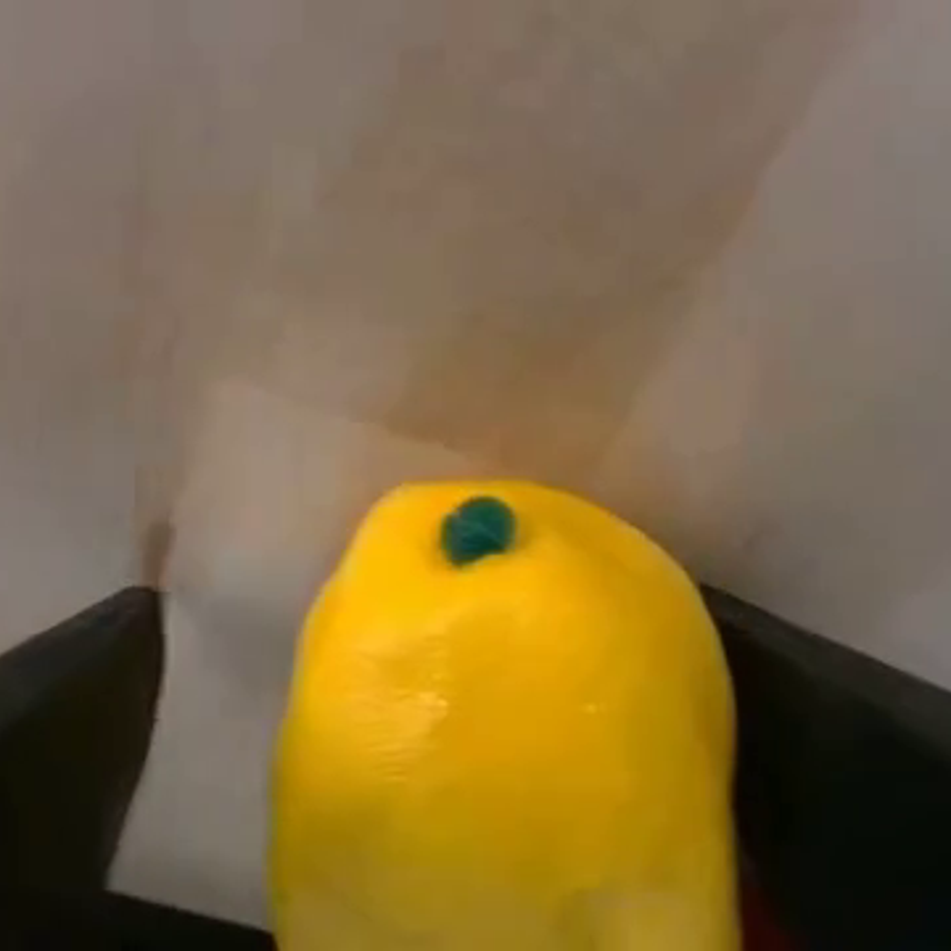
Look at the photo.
Prompt: The bumpy yellow lemon within 9 cm of the fingers' ends? Answer yes or no.
Response: yes

